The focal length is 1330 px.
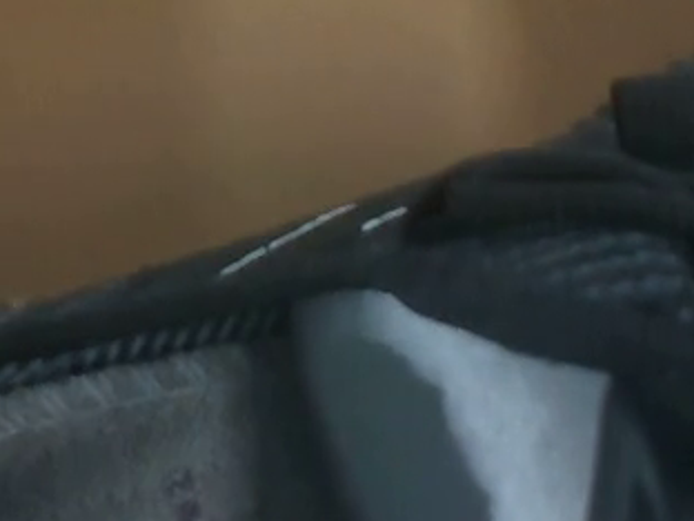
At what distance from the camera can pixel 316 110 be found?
435mm

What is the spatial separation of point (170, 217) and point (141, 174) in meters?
0.018

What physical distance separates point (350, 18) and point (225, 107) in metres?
0.051

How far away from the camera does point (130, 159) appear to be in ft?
1.419

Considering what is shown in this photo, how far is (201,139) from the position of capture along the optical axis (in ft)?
1.423

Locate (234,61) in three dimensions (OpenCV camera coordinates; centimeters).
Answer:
(-3.7, -6.6, 44.1)

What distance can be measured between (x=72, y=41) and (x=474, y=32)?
135 millimetres

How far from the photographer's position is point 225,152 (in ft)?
1.417

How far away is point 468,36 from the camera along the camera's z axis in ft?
1.444

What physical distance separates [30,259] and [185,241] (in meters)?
0.051

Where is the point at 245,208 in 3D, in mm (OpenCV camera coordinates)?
(-32, -17, 425)

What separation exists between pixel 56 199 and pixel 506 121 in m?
0.146

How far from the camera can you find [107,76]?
1.450ft

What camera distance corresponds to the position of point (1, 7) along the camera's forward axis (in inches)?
17.81

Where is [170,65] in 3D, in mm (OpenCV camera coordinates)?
(-59, -65, 442)

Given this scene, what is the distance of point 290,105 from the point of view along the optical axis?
436mm

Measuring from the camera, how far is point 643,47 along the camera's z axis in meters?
0.434
